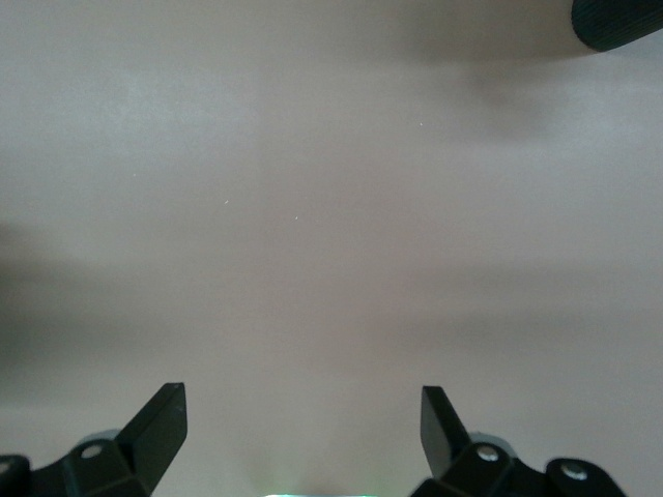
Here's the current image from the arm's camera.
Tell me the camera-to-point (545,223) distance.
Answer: about 56.0 cm
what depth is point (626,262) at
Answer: about 57.0 cm
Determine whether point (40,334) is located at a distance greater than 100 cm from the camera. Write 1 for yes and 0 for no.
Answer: 0
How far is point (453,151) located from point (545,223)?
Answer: about 16.7 cm
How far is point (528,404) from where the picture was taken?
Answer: about 61.4 cm
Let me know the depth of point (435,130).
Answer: about 53.6 cm
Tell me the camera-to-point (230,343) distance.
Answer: about 59.5 cm
